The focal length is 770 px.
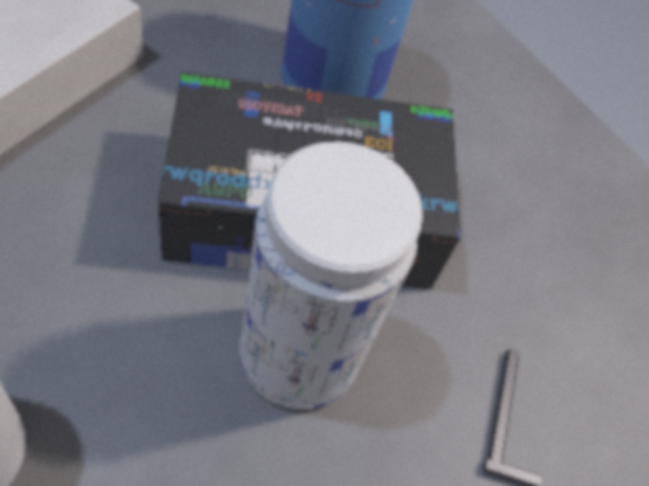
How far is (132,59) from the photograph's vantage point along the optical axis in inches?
20.73

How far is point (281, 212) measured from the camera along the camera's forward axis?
0.298 metres

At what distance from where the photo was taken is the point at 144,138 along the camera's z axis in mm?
499

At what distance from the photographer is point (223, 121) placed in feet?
1.434

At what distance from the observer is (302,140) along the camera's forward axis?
1.439 ft

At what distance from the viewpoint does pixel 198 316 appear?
0.437 metres

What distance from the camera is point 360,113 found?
456 mm

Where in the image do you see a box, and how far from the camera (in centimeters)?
(13, 55), 46.2 centimeters

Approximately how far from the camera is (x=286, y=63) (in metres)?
0.520
